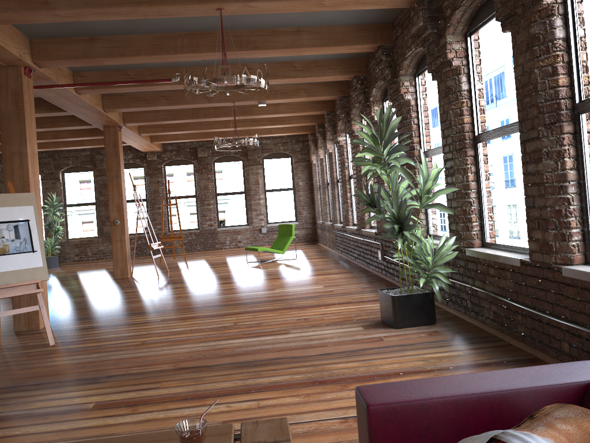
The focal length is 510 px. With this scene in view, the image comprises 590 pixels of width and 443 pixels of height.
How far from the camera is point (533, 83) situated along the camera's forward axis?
137 inches

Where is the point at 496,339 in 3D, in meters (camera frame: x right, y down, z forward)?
(1.64, 1.15, 4.16)

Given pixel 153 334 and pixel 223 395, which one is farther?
pixel 153 334

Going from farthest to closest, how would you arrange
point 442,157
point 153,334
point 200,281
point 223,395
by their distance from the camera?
point 200,281 > point 442,157 > point 153,334 > point 223,395

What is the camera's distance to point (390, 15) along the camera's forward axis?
6.13 meters

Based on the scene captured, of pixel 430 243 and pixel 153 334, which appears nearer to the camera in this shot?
pixel 430 243

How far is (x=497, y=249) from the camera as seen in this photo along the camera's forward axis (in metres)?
4.46

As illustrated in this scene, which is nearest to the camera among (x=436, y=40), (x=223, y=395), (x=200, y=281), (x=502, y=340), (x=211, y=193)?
(x=223, y=395)

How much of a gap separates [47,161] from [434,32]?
42.3ft

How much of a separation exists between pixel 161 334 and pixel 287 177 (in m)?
10.7

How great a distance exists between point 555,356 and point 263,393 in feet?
6.53

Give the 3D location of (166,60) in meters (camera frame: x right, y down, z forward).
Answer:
(-1.59, -1.70, 6.31)

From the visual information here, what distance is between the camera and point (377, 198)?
16.6ft

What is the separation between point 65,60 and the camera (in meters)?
6.02

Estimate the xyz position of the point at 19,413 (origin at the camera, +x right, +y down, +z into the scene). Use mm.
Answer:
(-1794, 1407, 3329)

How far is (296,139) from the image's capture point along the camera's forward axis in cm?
1550

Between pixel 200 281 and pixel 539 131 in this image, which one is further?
pixel 200 281

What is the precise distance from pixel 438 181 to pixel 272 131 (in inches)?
324

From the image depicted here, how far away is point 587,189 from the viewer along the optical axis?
3272 mm

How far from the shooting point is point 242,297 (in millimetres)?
7058

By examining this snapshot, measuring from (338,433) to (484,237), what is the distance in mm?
2696

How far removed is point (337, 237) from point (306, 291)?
4.64m

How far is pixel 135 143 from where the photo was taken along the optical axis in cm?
1305
